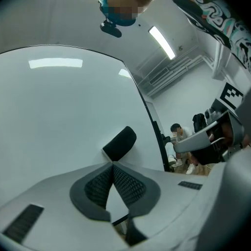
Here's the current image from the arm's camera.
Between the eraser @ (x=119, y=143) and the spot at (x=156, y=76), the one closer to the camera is the eraser @ (x=119, y=143).
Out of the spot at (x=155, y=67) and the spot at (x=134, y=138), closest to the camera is the spot at (x=134, y=138).
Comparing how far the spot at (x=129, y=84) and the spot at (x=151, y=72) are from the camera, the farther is the spot at (x=151, y=72).
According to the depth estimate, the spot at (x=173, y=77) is 2.46 m from the camera.
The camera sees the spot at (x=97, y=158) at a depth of 0.17 m.
